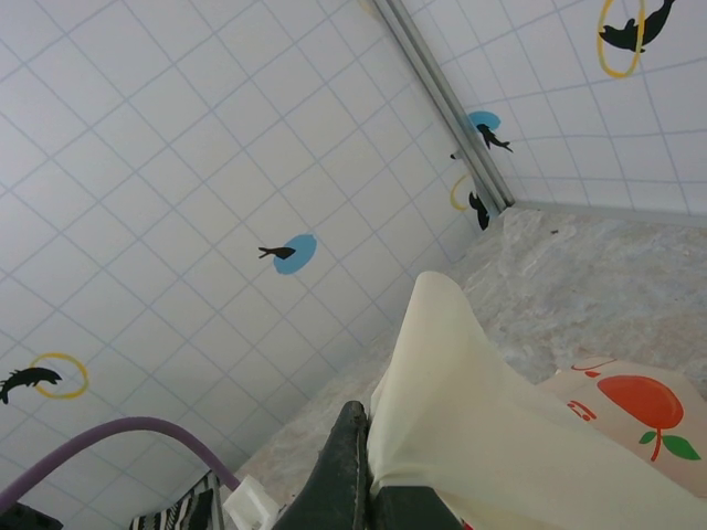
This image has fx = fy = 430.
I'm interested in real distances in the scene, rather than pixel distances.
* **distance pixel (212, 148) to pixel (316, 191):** 17.6 centimeters.
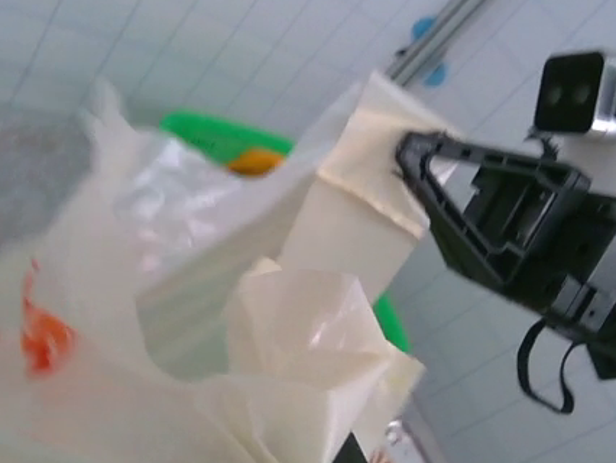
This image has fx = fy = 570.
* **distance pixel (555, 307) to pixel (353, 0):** 64.7 centimeters.
